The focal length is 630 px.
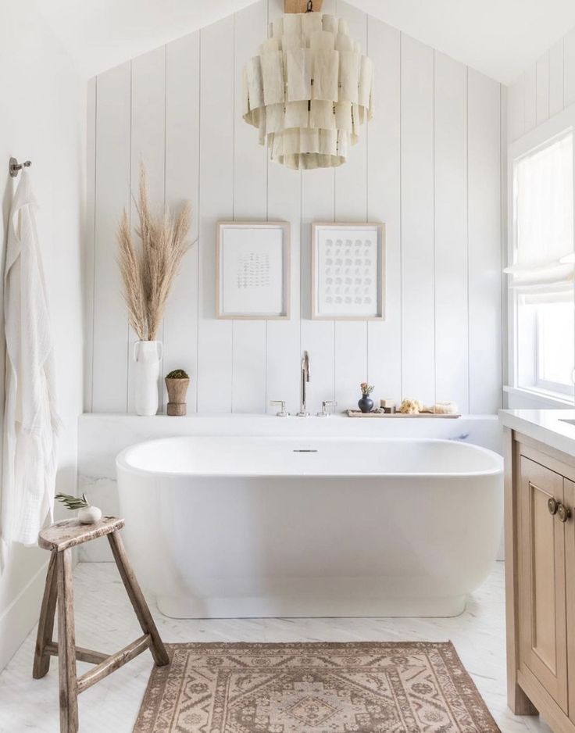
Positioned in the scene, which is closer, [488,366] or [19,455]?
[19,455]

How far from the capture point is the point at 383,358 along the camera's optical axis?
3.56 m

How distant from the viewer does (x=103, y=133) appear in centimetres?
345

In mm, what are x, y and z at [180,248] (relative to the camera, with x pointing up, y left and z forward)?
(623, 565, 3357)

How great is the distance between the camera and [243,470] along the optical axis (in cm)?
335

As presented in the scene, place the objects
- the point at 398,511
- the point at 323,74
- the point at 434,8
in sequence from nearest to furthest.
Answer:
1. the point at 323,74
2. the point at 398,511
3. the point at 434,8

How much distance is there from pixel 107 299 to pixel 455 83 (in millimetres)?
2278

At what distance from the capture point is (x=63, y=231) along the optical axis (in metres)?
3.02

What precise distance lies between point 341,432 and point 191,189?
156 centimetres

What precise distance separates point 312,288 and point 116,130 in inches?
54.0

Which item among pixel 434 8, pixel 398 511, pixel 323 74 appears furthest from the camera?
pixel 434 8

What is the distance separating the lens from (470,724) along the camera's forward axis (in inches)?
75.9

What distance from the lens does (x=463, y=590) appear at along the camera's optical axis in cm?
261

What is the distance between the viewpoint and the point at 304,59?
6.91ft

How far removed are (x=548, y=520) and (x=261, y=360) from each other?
205 centimetres

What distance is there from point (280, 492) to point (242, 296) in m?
1.36

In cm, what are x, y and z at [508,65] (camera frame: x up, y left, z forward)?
(158, -116, 334)

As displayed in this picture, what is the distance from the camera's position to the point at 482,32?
3.17m

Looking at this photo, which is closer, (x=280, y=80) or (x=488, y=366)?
(x=280, y=80)

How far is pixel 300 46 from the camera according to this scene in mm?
2131

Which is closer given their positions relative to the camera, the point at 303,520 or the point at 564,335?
the point at 303,520

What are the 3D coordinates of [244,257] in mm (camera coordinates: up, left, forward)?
(598, 238, 3480)

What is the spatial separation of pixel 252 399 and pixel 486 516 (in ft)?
4.83
